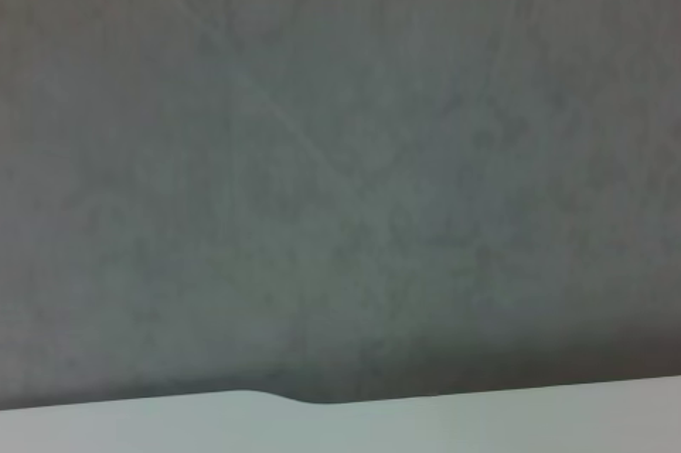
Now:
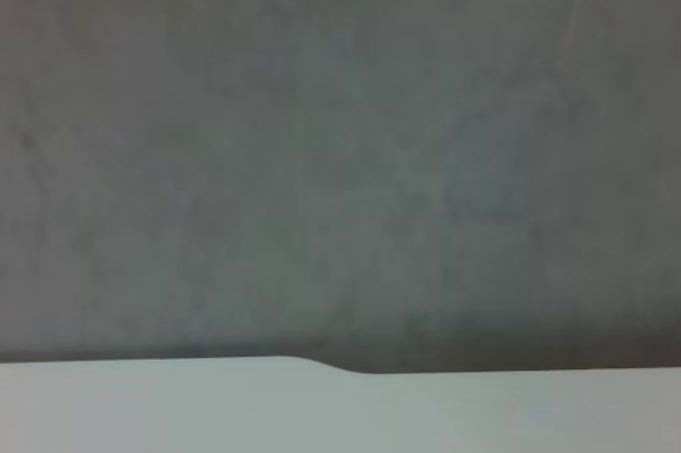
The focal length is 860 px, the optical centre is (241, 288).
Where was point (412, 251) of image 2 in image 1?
[360, 279]
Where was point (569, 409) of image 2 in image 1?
[523, 431]
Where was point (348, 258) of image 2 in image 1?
[297, 289]
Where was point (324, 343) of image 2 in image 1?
[279, 374]
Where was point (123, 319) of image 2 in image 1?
[74, 362]
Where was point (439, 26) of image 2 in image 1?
[370, 57]
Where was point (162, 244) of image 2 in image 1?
[107, 286]
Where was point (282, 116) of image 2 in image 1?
[219, 154]
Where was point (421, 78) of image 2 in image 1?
[356, 109]
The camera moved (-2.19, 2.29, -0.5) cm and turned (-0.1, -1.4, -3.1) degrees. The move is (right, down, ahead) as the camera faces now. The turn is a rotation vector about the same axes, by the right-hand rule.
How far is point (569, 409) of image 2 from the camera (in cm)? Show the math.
Same point in image 1: (523, 431)
Lens distortion: small
Corrected for the turn = (523, 431) rotated by (0.1, 1.4, 3.1) degrees = (538, 446)
Disparity in y = 446 - 409 = 37 px
Pixels from centre = 446 - 288 = 158 px
Depth = (focal length · move down - pixels from centre · move ahead) / disparity = (860 · 2.29 - 158 · (-0.5)) / 37 = (1969.4 - (-79)) / 37 = 2048.4 / 37 = 55.4 cm
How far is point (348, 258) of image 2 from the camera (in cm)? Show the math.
Same point in image 1: (297, 289)
Lens distortion: small
Corrected for the turn = (297, 289) rotated by (0.1, 1.4, 3.1) degrees = (318, 291)
Disparity in y = 291 - 258 = 33 px
Pixels from centre = 291 - 288 = 3 px
Depth = (focal length · move down - pixels from centre · move ahead) / disparity = (860 · 2.29 - 3 · (-0.5)) / 33 = (1969.4 - (-1.5)) / 33 = 1970.9 / 33 = 59.7 cm
